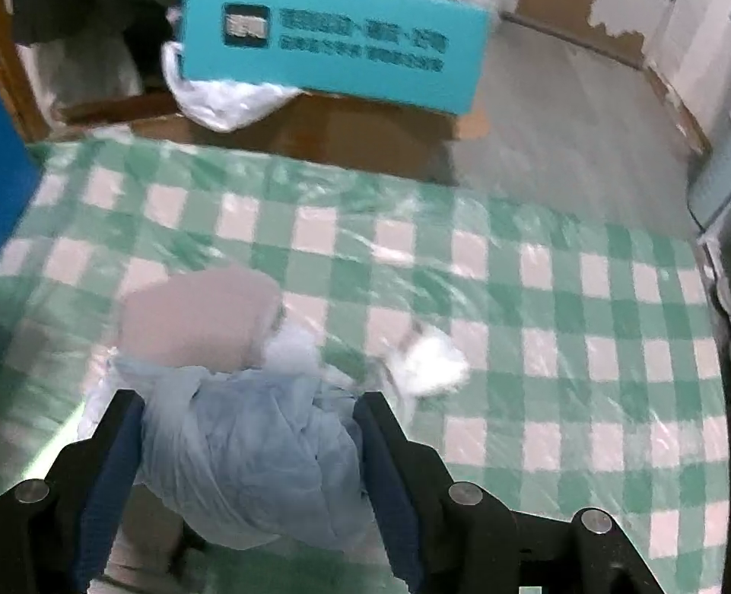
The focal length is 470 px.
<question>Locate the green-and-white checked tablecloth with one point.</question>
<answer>(535, 281)</answer>
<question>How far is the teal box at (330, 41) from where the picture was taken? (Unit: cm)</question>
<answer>Maybe 46.0 centimeters.</answer>
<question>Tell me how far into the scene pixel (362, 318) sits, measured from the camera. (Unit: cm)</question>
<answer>Looks like 32.3 centimeters.</answer>
